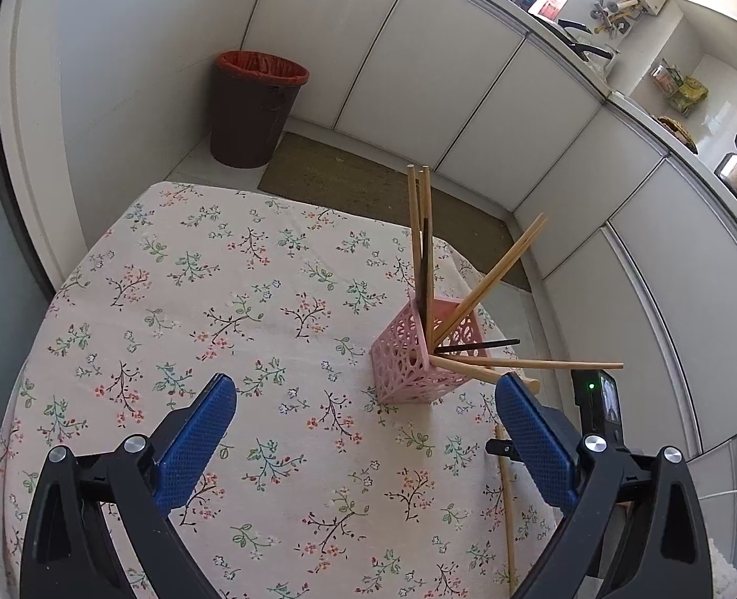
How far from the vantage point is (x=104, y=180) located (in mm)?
398

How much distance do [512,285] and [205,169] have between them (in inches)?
41.81

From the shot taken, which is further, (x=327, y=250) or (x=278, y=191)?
(x=278, y=191)

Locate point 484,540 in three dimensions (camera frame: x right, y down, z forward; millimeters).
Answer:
(127, 266, 262)

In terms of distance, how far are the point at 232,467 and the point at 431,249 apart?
24.3 centimetres

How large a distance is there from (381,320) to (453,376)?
12.8cm

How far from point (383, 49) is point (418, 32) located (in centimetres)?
12.3

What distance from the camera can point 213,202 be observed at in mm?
366

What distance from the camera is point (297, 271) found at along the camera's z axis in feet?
1.20

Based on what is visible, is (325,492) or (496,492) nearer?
(325,492)

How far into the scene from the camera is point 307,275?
367 mm

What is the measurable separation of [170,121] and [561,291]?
3.988 feet

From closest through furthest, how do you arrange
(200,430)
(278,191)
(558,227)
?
(200,430) < (278,191) < (558,227)

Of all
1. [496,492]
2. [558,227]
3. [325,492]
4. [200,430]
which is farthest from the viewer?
[558,227]

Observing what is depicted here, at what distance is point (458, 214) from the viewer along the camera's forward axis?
116.0 centimetres

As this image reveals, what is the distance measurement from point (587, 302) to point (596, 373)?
0.73m

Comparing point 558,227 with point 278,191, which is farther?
point 558,227

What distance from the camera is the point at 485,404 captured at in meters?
0.37

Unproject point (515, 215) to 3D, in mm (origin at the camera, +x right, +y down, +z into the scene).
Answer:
(618, -349, 1219)

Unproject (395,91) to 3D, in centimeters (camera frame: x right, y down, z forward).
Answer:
(8.8, -66.3, 87.1)

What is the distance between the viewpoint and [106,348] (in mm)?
222

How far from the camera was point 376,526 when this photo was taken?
9.44 inches

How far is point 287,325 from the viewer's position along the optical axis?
1.066 feet
